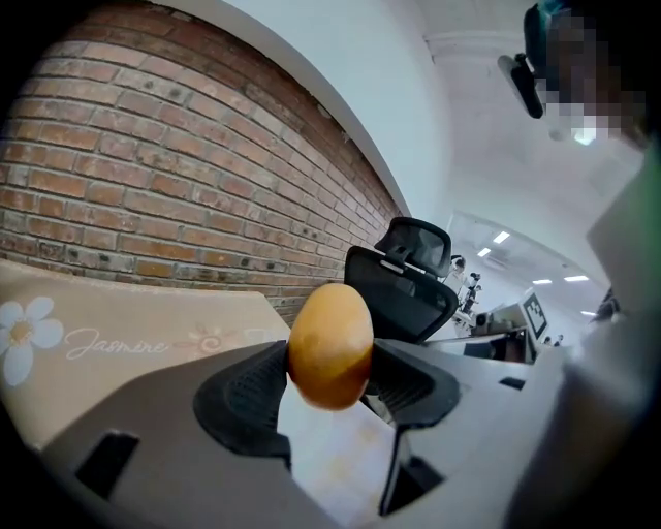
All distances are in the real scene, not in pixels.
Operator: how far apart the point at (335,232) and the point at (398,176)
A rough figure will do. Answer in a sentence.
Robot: Between the point at (335,232) and the point at (398,176), the distance is 51 cm.
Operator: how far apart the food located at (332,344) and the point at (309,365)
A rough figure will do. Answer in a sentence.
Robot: Between the food located at (332,344) and the point at (309,365), the distance is 2 cm.
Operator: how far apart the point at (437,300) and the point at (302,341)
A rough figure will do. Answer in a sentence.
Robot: Between the point at (437,300) and the point at (302,341), the distance is 55 cm.
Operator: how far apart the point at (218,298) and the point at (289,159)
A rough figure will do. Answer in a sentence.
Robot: Between the point at (218,298) and the point at (289,159), the distance is 50 cm.
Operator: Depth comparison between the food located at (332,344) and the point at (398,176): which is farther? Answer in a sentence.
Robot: Between the point at (398,176) and the food located at (332,344), the one that lies farther from the camera is the point at (398,176).
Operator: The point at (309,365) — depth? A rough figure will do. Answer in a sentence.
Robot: The distance between the lens and the point at (309,365) is 8 cm.
